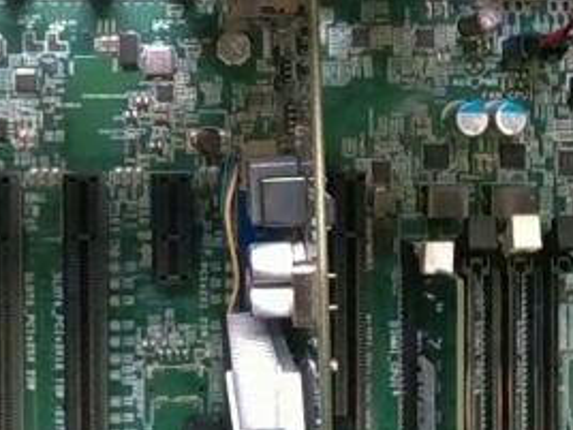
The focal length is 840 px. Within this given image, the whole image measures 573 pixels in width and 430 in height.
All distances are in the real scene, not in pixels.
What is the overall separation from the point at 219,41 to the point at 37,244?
2.57 inches

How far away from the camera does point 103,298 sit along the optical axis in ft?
0.661

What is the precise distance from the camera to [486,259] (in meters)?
0.205

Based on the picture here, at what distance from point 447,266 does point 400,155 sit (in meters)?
0.032

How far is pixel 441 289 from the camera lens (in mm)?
210

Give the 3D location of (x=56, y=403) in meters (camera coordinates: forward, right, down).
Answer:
(0.203, -0.055, 0.045)

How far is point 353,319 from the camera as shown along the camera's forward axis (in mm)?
208

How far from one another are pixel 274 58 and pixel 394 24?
3.1cm

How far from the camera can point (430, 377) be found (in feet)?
0.698

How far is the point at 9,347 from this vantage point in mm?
199

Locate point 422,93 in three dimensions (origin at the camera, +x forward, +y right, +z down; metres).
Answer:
(0.207, 0.033, -0.030)

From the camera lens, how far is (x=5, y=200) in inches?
7.62

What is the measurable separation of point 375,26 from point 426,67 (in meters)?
0.016

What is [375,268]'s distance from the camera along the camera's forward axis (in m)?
0.210
